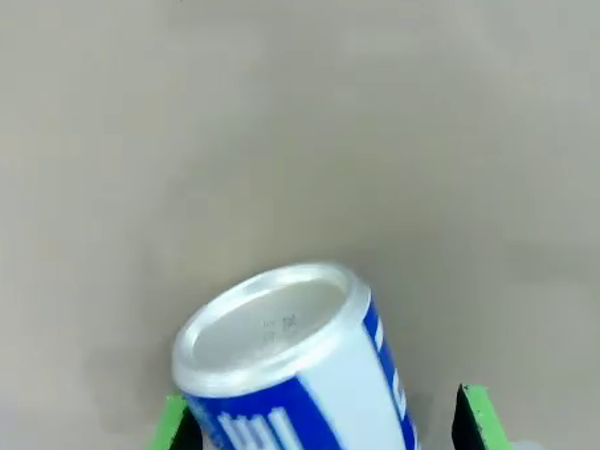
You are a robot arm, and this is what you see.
Relative to the spot at (257, 428), how far back does the spot at (575, 385) sit? (Unit: centimetres) 6.2
Range to the spot at (535, 117)? (Unit: centimetres) 14.2
In the actual world, the spot at (575, 385) is how far from the spot at (49, 72)? (Unit: centimetres) 22.9
I'm wondering how far the spot at (257, 428) is from the spot at (347, 192). (Unit: centimetres) 7.3
